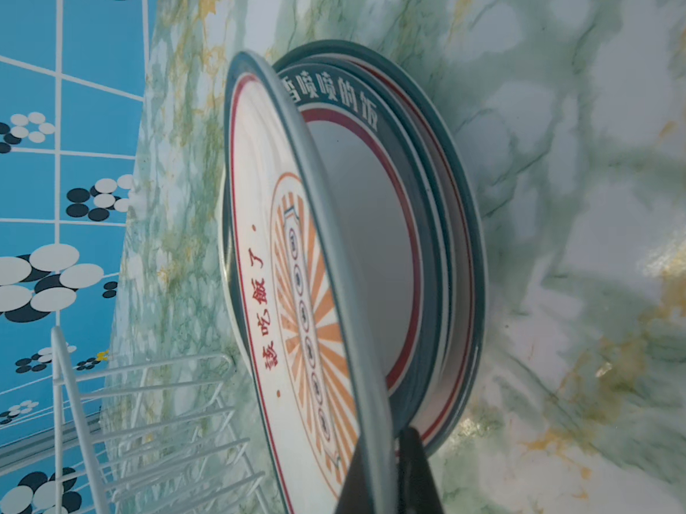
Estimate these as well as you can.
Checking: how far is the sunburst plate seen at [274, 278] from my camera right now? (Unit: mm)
approximately 156 millimeters
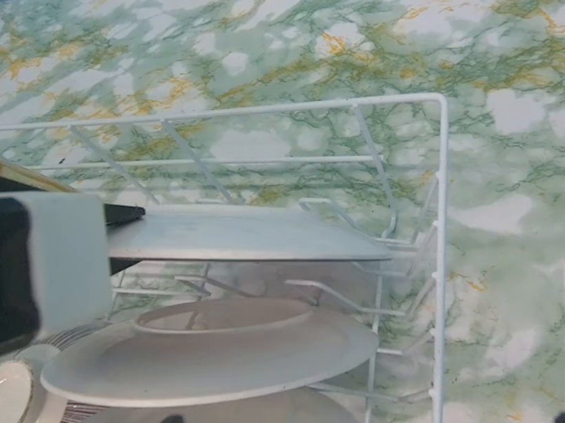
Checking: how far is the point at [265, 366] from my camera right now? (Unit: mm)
approximately 225 millimeters
